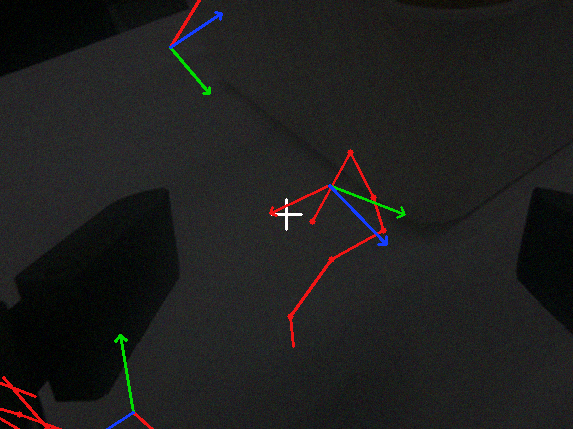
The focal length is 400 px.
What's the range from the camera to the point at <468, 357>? 13.0 centimetres
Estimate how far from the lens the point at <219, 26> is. 23.0 centimetres
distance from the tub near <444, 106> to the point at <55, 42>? 155.1 centimetres
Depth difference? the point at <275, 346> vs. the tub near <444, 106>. 2.9 centimetres
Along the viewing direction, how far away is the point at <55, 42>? 134.2 centimetres
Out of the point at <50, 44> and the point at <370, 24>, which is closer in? the point at <370, 24>
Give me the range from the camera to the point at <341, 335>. 14.5 centimetres
